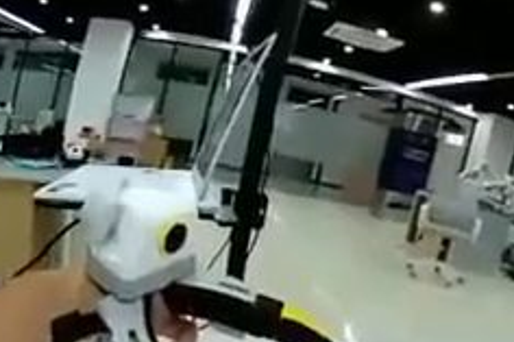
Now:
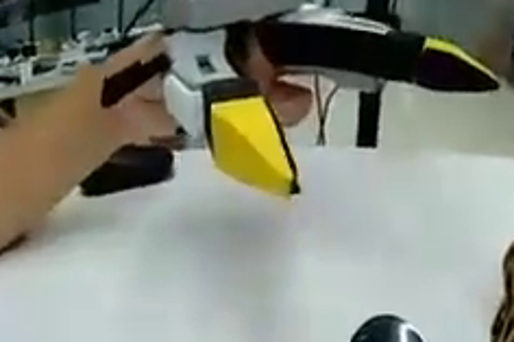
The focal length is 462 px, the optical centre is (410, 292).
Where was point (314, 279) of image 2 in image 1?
out of view
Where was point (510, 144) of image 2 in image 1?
[367, 275]
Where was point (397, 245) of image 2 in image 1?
out of view
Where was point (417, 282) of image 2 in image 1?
out of view
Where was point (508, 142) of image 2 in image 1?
[365, 273]
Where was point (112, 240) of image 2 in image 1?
out of view
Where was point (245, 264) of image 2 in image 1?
out of view
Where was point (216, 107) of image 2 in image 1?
out of view
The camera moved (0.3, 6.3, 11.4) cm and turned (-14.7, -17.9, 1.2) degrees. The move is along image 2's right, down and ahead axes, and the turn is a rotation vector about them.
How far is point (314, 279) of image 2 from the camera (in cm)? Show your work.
Same point in image 1: out of view, so can't triangulate
Depth by eye ≈ 26.4 cm
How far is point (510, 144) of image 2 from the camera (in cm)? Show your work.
Same point in image 1: (367, 275)
Lens distortion: too large to triangulate
Depth by eye ≈ 351.3 cm
